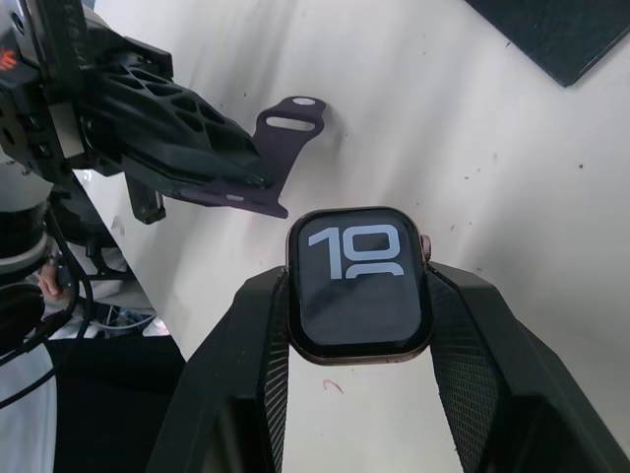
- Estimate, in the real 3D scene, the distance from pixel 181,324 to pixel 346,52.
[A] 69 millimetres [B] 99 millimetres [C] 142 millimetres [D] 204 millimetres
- [D]
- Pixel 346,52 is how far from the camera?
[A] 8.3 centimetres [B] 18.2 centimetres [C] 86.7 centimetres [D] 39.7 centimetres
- [B]
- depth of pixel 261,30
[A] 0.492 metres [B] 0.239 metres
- [B]
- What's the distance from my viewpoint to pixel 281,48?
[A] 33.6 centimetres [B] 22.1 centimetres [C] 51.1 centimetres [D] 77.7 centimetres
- [B]
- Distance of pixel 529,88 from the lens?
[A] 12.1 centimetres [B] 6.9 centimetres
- [A]
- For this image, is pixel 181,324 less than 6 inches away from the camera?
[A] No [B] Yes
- [A]
